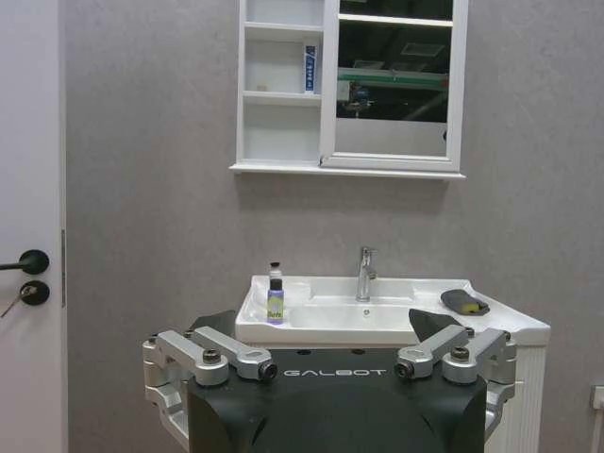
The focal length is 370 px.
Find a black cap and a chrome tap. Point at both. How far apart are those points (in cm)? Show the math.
Black cap: pixel (276, 282), depth: about 101.1 cm
Chrome tap: pixel (368, 274), depth: about 128.8 cm
Difference in the image plane: about 30.0 cm
Depth difference = 128.8 - 101.1 = 27.7 cm
Distance = sqrt(difference in the image plane^2 + depth difference^2) = sqrt(30.0^2 + 27.7^2) = 40.8 cm
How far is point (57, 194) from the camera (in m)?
0.743
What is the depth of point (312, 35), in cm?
124.5
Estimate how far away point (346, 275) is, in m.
1.375
